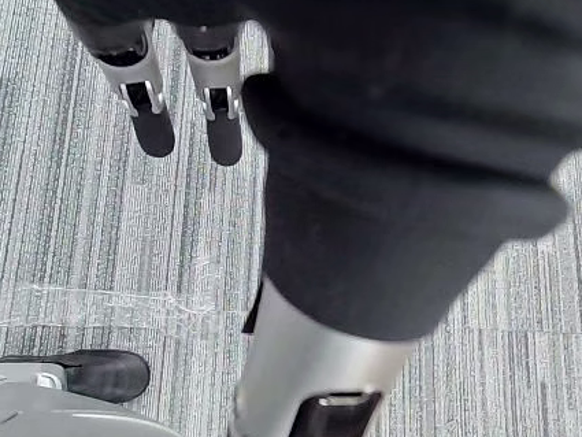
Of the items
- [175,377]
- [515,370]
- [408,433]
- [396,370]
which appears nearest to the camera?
[396,370]

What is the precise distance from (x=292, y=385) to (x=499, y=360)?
0.797 metres

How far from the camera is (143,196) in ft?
1.915

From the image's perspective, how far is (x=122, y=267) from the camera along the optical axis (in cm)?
55.6

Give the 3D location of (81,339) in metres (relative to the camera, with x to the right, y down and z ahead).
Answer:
(-0.271, 0.156, 0.522)

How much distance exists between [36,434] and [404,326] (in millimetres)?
150

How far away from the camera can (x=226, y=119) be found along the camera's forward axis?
0.604 feet

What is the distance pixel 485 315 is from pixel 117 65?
771 millimetres

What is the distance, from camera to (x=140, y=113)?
170 millimetres

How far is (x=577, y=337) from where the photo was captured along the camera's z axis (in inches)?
32.78

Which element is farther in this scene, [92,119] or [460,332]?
[460,332]

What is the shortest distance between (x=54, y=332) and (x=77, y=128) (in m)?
0.277

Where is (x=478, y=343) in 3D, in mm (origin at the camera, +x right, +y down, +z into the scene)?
(327, 218, 736)

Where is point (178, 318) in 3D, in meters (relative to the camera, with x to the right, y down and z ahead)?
(-0.156, 0.139, 0.567)

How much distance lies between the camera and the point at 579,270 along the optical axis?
2.866ft

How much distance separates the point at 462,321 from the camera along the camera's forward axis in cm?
73.2

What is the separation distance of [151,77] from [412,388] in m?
0.661

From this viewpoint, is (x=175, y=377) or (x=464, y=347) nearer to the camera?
(x=175, y=377)

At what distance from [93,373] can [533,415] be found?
73.9cm

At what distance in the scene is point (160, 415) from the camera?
53.6cm

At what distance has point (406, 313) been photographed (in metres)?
0.060

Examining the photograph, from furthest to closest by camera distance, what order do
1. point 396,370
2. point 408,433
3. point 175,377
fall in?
1. point 408,433
2. point 175,377
3. point 396,370

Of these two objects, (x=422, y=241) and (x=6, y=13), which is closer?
(x=422, y=241)
